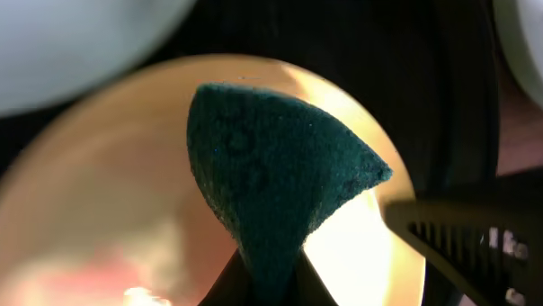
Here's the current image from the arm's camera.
**closer one? the yellow plate seen at (96, 200) / the dark green sponge seen at (276, 173)
(A) the dark green sponge
(B) the yellow plate**
A

**Compare the depth of point (52, 296) and point (356, 161); which is closer to the camera?
(A) point (52, 296)
(B) point (356, 161)**
B

**Estimate how far from the lens point (252, 128) is.
(A) 72 mm
(B) 141 mm**
A

**How much is the distance from the yellow plate seen at (96, 200) to the dark green sponge seen at (276, 173)?
(A) 112 mm
(B) 78 mm**
B

**Please give distance of point (502, 39) from point (107, 30).
(A) 132 mm
(B) 261 mm**
B

**Relative to the camera, is point (11, 211) nearer than point (502, 39)?
(A) Yes
(B) No**
A

